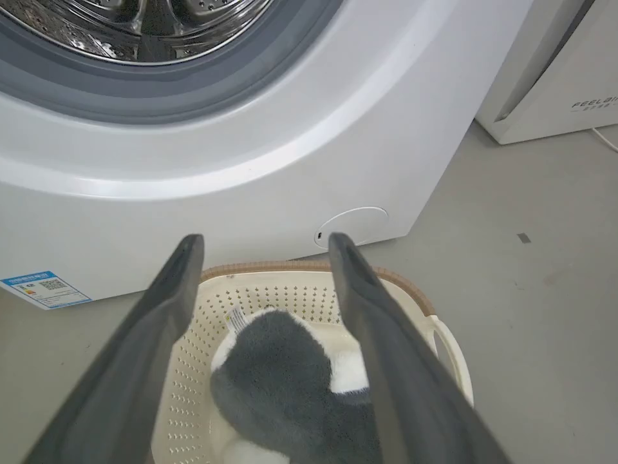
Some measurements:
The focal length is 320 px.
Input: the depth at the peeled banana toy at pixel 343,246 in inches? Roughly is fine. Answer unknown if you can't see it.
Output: unknown
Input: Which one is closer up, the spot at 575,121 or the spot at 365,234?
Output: The spot at 365,234
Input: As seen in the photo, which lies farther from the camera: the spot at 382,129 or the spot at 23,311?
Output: The spot at 23,311
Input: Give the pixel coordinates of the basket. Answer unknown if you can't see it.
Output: 281,265
